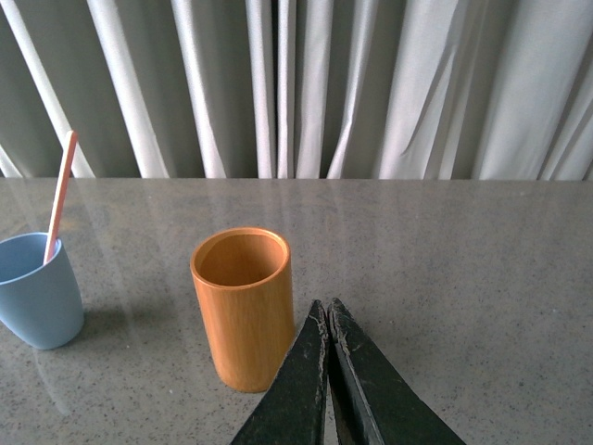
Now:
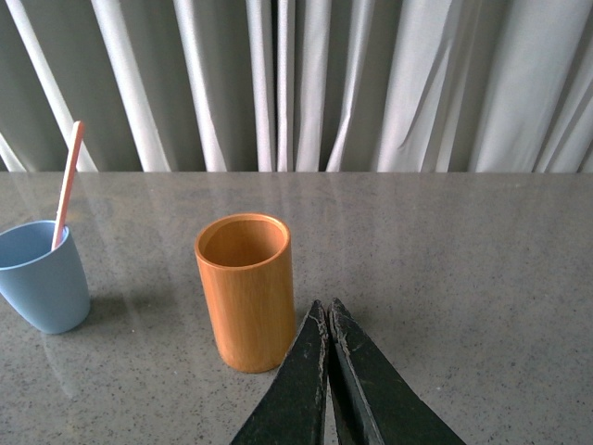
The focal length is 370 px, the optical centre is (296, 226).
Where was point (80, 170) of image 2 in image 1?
[77, 176]
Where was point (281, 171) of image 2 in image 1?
[281, 177]
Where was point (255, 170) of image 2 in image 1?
[255, 176]
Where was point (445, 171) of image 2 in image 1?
[448, 178]
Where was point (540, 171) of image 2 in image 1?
[545, 178]
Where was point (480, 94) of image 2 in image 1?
[484, 100]
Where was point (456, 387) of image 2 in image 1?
[462, 408]
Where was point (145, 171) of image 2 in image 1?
[143, 177]
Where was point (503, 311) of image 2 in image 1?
[510, 326]
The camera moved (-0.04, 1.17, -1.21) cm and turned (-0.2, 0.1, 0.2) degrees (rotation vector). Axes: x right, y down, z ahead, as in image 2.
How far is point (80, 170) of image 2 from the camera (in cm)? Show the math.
Match in image 1: (77, 176)
Lens distortion: small
Corrected for the turn = (77, 176) rotated by (0.2, -0.1, -0.2) degrees = (76, 175)
Parallax in y = 175 - 170 = 5 px, too small to triangulate
Depth: about 73.2 cm
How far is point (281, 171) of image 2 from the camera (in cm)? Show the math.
Match in image 1: (281, 177)
Lens distortion: small
Corrected for the turn = (281, 177) rotated by (0.2, -0.1, -0.2) degrees = (280, 176)
Parallax in y = 176 - 171 = 5 px, too small to triangulate
Depth: about 70.8 cm
